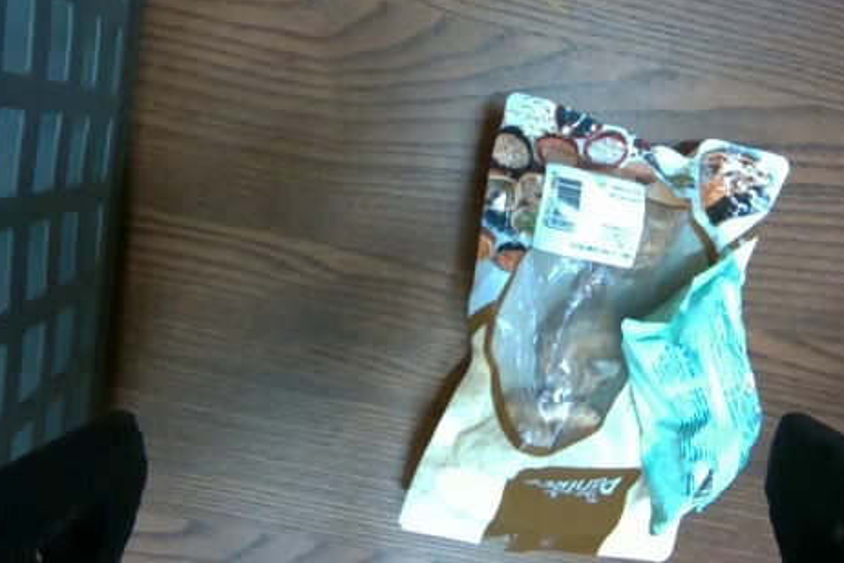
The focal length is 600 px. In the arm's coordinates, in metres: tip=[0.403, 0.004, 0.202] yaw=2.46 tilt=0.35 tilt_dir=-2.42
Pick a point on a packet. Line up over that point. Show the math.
Packet: pixel (598, 432)
Going straight down, the gripper lands at: (422, 257)
Offset right in the image ≈ 0.087 m
Offset up in the image ≈ -0.084 m
Image right, in the arm's axes = (cos(yaw), sin(yaw)) = (cos(2.46), sin(2.46)) = (-0.777, 0.630)
Image up, in the arm's axes = (-sin(yaw), cos(yaw)) = (-0.630, -0.777)
Move = offset right × image right + offset up × image up = 0.087 × (-0.777, 0.630) + (-0.084) × (-0.630, -0.777) = (-0.015, 0.120) m
Target = tip + move = (0.403, 0.004) + (-0.015, 0.120) = (0.388, 0.124) m
Distance to move = √((-0.015)² + 0.120²) = 0.121 m
Lined up to begin with (within 0.02 m)? 0.121 ≥ 0.02, so no
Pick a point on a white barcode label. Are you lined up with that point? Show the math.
White barcode label: pixel (589, 225)
Going straight down, the gripper lands at: (422, 257)
Offset right in the image ≈ 0.077 m
Offset up in the image ≈ 0.020 m
Image right, in the arm's axes = (cos(yaw), sin(yaw)) = (cos(2.46), sin(2.46)) = (-0.777, 0.630)
Image up, in the arm's axes = (-sin(yaw), cos(yaw)) = (-0.630, -0.777)
Move = offset right × image right + offset up × image up = 0.077 × (-0.777, 0.630) + 0.020 × (-0.630, -0.777) = (-0.072, 0.033) m
Target = tip + move = (0.403, 0.004) + (-0.072, 0.033) = (0.331, 0.037) m
Distance to move = √((-0.072)² + 0.033²) = 0.079 m
Lined up (within 0.02 m)? 0.079 ≥ 0.02, so no
